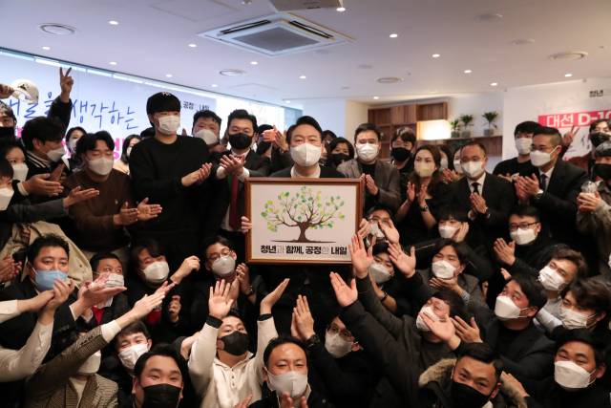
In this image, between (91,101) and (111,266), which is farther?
(91,101)

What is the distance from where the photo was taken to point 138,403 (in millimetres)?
2238

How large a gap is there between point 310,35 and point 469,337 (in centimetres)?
520

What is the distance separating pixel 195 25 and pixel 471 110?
768 centimetres

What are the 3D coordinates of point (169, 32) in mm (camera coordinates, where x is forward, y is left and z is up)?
(6613, 1880, 2374)

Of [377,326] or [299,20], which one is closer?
[377,326]

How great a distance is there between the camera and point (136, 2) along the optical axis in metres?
5.50

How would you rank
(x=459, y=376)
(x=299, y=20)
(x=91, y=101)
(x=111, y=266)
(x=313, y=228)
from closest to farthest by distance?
(x=459, y=376), (x=313, y=228), (x=111, y=266), (x=299, y=20), (x=91, y=101)

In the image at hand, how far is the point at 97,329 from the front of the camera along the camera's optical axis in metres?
2.23

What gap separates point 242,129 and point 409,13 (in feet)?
10.9

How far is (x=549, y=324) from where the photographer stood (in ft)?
9.49

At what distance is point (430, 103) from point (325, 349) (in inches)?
422

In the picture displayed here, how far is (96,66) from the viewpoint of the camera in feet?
28.3

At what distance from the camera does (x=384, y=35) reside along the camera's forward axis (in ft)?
22.1

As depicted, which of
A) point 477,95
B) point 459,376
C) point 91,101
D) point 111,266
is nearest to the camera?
point 459,376

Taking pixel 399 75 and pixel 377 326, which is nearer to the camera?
pixel 377 326

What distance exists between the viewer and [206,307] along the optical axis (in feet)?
10.2

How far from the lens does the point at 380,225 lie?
3.03 metres

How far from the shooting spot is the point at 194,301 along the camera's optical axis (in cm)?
318

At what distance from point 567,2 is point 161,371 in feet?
18.8

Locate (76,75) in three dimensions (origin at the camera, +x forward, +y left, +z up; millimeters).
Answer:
(8406, 4016, 2247)

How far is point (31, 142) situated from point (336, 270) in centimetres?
229

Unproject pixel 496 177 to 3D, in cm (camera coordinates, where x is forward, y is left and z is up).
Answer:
(392, -157, 22)
